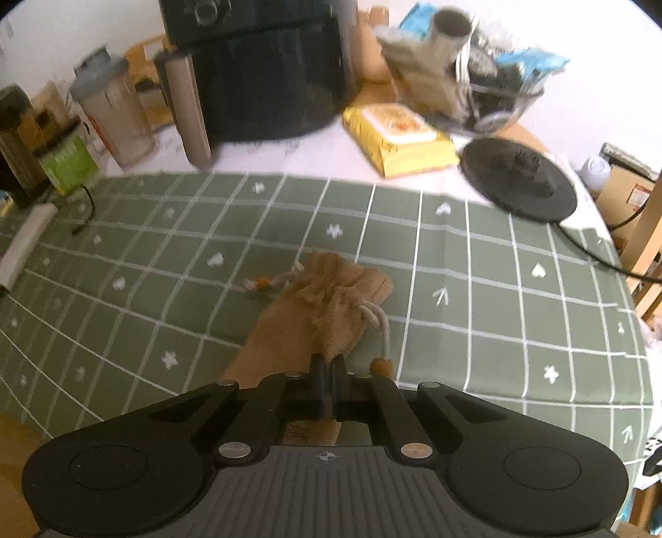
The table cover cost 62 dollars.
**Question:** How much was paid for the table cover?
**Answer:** The table cover cost 62 dollars.

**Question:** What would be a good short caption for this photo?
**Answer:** Gripper at a brown drawstring pouch

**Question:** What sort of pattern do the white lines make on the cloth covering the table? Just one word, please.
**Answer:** Grid

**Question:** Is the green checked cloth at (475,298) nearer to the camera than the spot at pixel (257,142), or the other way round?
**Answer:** green checked cloth at (475,298)

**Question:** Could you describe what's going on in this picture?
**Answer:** A black gripper reaches toward a small brown drawstring pouch lying on a table with a green cloth, with a black appliance, a yellow packet and a filled clear bowl behind it.

